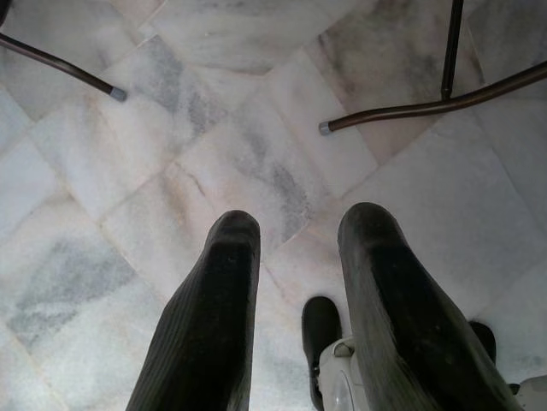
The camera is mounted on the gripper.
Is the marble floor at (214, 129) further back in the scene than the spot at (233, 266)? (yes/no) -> yes
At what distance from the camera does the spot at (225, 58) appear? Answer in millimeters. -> ~743 millimeters
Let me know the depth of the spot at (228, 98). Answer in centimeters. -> ~72.0 centimeters
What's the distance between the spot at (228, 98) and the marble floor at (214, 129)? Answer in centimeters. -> ~7.2 centimeters
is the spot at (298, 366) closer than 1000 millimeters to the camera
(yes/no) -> yes
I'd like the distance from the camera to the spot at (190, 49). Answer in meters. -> ~0.754 meters
